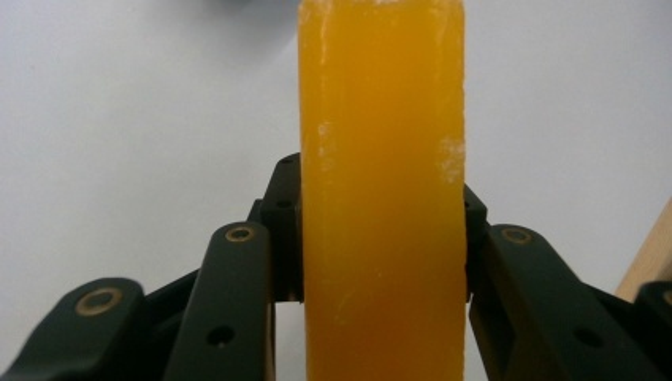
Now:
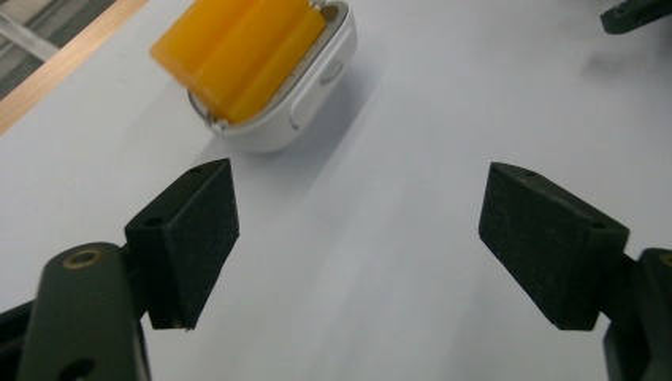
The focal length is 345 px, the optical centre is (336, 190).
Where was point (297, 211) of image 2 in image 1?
[245, 67]
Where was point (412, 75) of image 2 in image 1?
out of view
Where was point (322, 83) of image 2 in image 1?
out of view
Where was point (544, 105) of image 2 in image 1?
out of view
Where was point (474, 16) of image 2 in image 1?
out of view
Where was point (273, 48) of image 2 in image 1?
out of view
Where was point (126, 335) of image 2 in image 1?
on the gripper
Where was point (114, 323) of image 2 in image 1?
on the gripper
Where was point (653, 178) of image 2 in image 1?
[637, 84]
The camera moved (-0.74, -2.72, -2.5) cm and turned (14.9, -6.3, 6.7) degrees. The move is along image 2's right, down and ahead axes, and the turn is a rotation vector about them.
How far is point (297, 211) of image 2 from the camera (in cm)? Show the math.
In image 1: (245, 67)
Lens distortion: small
With the camera's turn undone = (245, 67) rotated by (-14.9, 6.3, -6.7) degrees = (281, 171)
Disparity in y = 171 - 211 = -40 px
Pixels from centre = 171 - 190 = -19 px
Depth = (focal length · move down - pixels from centre · move ahead) / disparity = (345 · (-2.72) - (-19) · (-2.5)) / (-40) = (-938.4 - 47.5) / (-40) = -985.9 / (-40) = 24.6 cm
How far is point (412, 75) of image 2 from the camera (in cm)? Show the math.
In image 1: out of view, so can't triangulate
Estimated depth ≈ 27.9 cm
